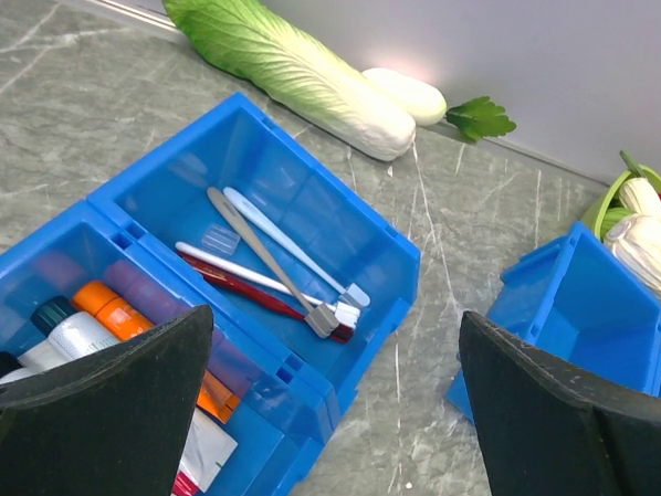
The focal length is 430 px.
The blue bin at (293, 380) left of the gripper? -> Yes
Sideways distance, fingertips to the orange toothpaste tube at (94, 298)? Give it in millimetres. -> 191 left
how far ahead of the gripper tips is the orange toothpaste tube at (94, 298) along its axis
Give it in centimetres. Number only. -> 10.5
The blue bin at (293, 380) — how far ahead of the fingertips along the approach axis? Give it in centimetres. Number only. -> 4.3
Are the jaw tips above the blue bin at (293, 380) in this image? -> Yes
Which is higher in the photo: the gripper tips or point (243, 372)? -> The gripper tips
